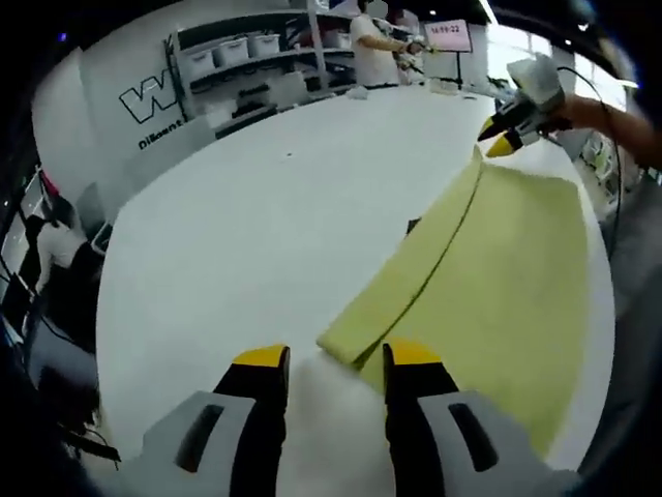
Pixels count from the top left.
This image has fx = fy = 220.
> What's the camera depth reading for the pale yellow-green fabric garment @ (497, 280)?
Around 146 mm
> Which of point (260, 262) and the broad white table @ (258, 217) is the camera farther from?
The broad white table @ (258, 217)
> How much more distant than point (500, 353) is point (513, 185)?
Around 122 mm
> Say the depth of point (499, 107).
Around 521 mm
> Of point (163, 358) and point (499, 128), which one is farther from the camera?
Point (499, 128)
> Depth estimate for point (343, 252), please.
Around 201 mm
